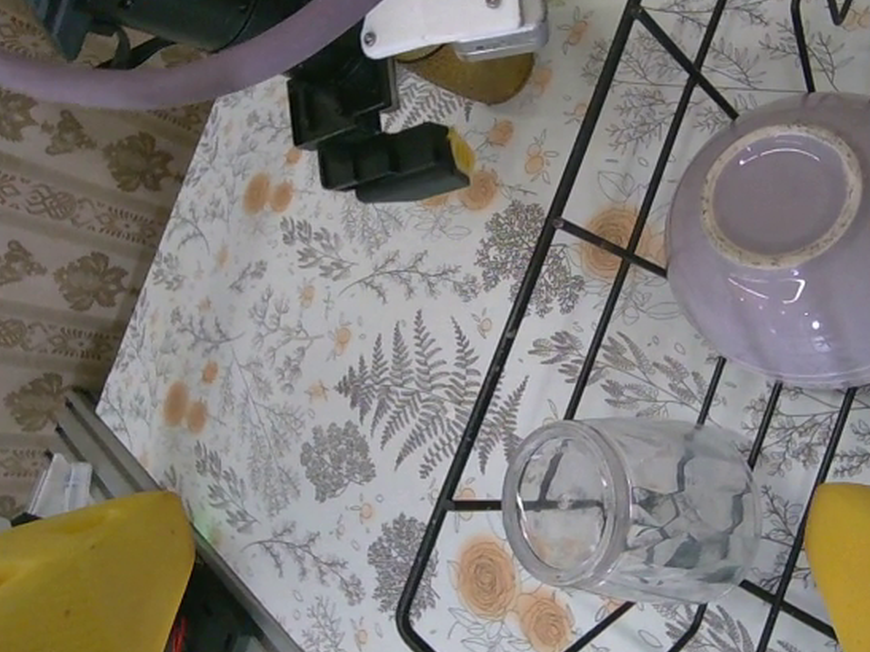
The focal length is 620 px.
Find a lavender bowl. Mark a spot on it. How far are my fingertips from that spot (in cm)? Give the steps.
Where the fingertips would meet: pixel (499, 517), depth ≈ 9.3 cm
Lavender bowl: pixel (827, 250), depth ≈ 19.0 cm
Forward = object depth - fingertip depth = 19.0 - 9.3 = 9.7 cm
Right of the fingertips ≈ 10.3 cm
Down from the fingertips ≈ -4.5 cm
Distance = √(forward² + right² + down²) = √(9.7² + 10.3² + (-4.5)²) = 14.8 cm
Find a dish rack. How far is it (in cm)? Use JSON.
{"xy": [627, 255], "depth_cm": 25.6}
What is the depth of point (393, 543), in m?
0.38
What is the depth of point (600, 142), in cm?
35.9
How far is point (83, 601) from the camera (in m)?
0.07
